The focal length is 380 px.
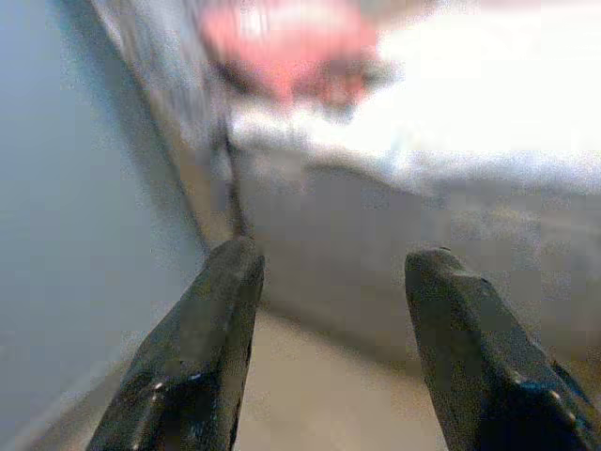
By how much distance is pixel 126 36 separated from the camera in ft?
2.329

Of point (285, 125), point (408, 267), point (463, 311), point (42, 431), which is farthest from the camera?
point (42, 431)

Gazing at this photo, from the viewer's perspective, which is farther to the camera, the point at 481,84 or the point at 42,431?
the point at 42,431

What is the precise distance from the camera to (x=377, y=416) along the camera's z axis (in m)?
0.822

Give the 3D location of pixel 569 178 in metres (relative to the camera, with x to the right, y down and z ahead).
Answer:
(0.348, -0.064, 0.495)

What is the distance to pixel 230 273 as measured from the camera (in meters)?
0.077

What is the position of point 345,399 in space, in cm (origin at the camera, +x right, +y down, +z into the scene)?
(9.5, 38.9, 86.2)

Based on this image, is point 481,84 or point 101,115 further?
point 101,115

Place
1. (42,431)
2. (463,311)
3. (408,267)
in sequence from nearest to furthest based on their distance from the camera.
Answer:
(463,311), (408,267), (42,431)

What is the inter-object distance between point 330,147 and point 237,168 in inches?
10.73

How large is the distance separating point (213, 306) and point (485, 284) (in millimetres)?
54

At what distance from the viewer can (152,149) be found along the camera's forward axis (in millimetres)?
928

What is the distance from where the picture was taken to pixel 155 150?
93.5cm

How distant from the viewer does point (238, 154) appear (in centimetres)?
83.6

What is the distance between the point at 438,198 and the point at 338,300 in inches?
15.38

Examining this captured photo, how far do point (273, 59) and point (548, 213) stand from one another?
57.9 centimetres

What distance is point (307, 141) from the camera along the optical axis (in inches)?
27.82

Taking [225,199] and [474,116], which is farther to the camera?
[225,199]

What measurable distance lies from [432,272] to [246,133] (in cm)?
74.5

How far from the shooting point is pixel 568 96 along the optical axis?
1.854ft

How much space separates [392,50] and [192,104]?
20.27 inches

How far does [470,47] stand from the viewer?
0.864 meters

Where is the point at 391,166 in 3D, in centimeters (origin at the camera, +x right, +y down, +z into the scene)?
(14.2, -9.7, 61.8)
